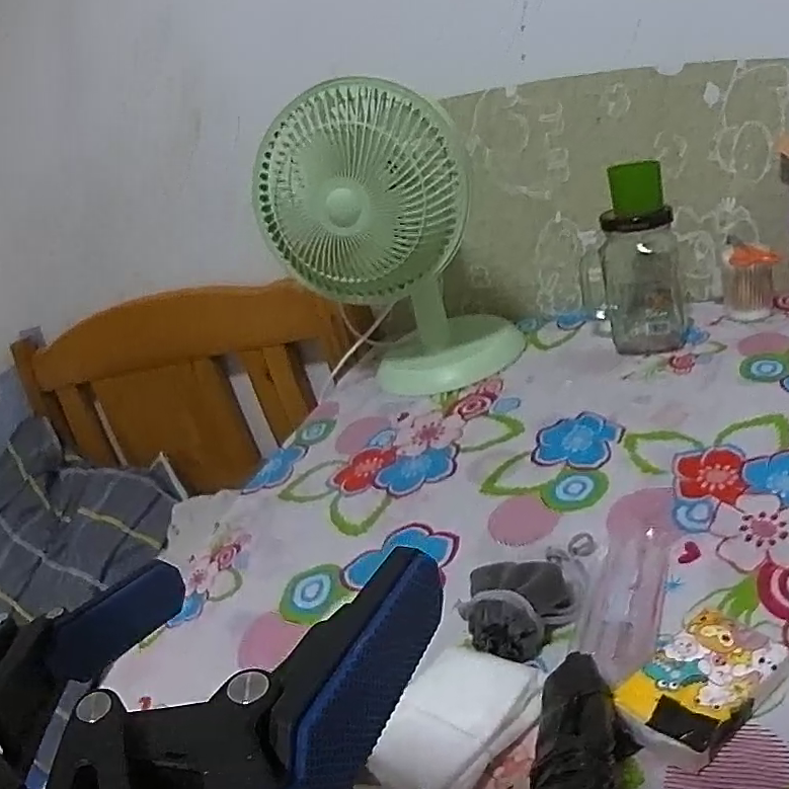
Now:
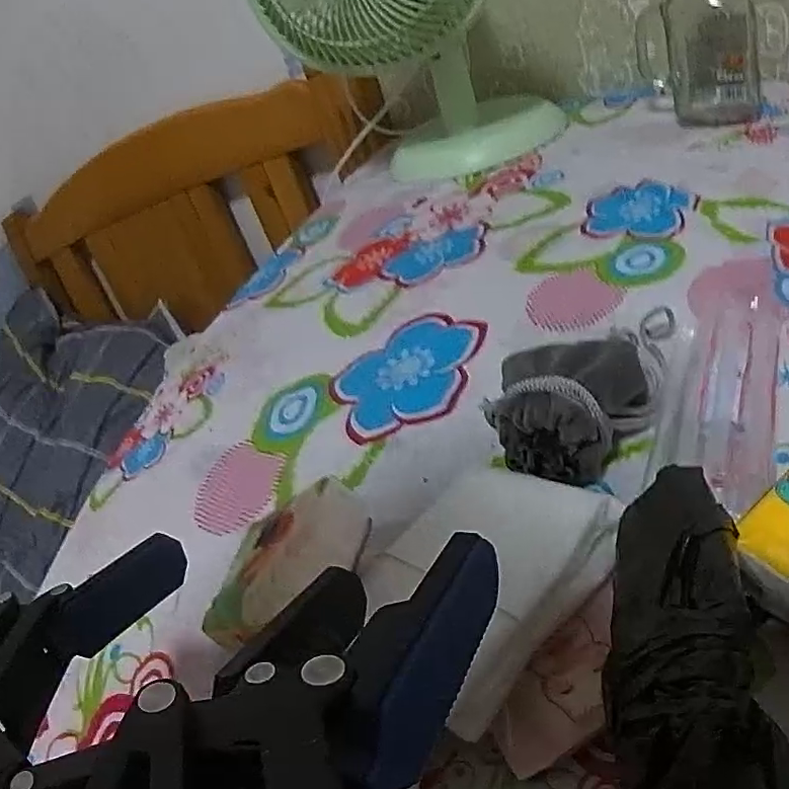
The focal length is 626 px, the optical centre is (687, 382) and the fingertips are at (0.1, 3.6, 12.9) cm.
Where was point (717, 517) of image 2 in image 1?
[597, 684]
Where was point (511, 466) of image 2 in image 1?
[476, 647]
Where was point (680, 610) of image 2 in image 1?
[570, 736]
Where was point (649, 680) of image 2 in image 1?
[549, 773]
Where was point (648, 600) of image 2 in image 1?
[553, 731]
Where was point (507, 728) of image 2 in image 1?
out of view
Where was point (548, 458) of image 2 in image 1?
[501, 643]
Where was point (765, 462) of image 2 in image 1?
[643, 648]
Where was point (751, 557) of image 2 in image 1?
[623, 709]
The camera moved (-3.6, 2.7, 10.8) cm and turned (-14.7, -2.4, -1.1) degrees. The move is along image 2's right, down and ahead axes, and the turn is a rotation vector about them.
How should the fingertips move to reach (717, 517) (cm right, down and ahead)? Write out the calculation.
In image 1: (597, 684)
Lens distortion: too large to triangulate
Depth: about 15.8 cm
Right of the camera = (x - centre x) * depth / focal length = (717 - 687) * 15.8 / 626 = 0.8 cm
Down from the camera = (y - centre y) * depth / focal length = (517 - 382) * 15.8 / 626 = 3.4 cm
Offset = (right, down, depth) - fingertips = (0.8, 3.4, 15.8) - (0.1, 3.6, 12.9) = (0.7, -0.2, 2.9) cm
Between the fingers? no
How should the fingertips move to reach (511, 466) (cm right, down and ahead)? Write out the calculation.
In image 1: (476, 647)
Lens distortion: too large to triangulate
Depth: about 21.6 cm
Right of the camera: about -6.3 cm
Down from the camera: about 3.0 cm
Offset = (right, down, depth) - fingertips = (-6.3, 3.0, 21.6) - (0.1, 3.6, 12.9) = (-6.4, -0.6, 8.7) cm
Between the fingers? no
